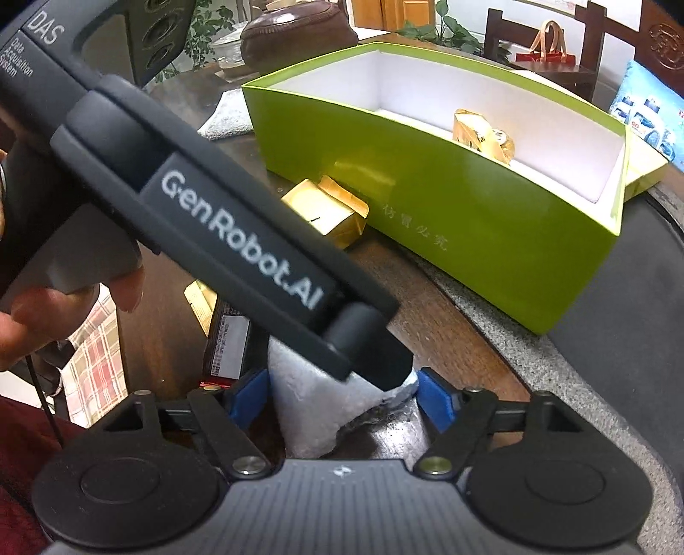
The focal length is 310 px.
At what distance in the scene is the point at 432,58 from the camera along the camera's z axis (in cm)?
26.4

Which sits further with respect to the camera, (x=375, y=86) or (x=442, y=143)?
(x=375, y=86)

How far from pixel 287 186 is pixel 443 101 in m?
0.205

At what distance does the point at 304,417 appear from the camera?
0.132 m

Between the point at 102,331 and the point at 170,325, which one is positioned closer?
the point at 170,325

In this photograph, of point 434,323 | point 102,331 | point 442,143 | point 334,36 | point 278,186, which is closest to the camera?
point 442,143

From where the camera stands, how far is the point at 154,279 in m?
0.256

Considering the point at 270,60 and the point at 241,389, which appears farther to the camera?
the point at 270,60

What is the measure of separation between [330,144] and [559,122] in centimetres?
22.2

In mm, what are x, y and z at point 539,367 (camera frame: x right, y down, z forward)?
(127, 46, 170)

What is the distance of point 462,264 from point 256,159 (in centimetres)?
26.1

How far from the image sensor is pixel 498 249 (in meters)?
0.167

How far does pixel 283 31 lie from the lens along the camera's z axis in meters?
0.395

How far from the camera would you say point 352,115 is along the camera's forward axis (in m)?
0.183

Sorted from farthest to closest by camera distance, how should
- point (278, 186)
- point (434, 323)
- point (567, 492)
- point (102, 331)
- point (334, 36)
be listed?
point (102, 331) → point (334, 36) → point (278, 186) → point (434, 323) → point (567, 492)

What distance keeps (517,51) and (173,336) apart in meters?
1.808

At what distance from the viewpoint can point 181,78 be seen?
2.563 ft

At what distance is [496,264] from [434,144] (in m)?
0.080

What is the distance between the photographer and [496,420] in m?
0.081

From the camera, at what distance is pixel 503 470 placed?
5.0 centimetres

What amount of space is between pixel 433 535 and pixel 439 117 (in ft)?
1.278

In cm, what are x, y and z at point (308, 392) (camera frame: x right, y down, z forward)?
(-1.4, 4.1, 13.2)

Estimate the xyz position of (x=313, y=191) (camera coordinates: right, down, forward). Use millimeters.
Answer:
(-21, -82, 240)
